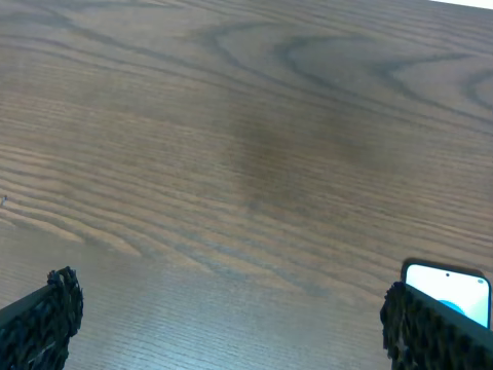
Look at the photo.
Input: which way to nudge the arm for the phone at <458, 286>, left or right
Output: right
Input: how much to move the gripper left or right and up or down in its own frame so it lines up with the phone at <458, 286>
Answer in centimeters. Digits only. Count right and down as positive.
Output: 20.4, 14.0
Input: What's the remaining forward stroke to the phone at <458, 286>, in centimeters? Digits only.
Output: 15.6
